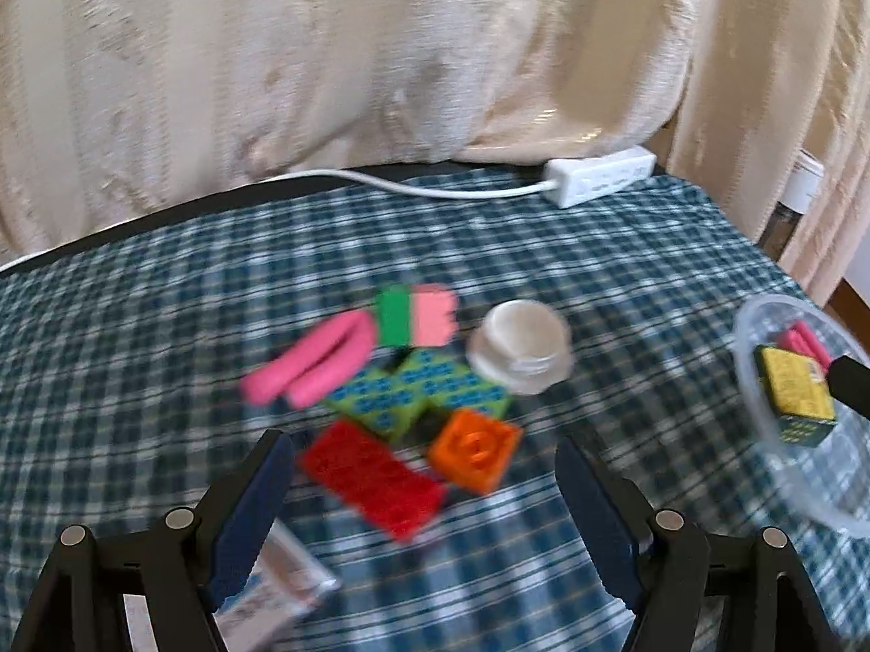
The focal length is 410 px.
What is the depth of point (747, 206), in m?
0.457
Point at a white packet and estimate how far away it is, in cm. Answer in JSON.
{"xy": [275, 592], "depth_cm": 13.2}
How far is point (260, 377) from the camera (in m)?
0.196
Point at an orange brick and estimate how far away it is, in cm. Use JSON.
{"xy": [474, 449], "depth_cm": 18.5}
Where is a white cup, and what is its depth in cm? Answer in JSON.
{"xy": [521, 347], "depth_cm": 23.0}
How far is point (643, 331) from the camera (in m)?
0.267
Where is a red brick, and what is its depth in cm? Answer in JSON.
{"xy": [372, 479], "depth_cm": 17.4}
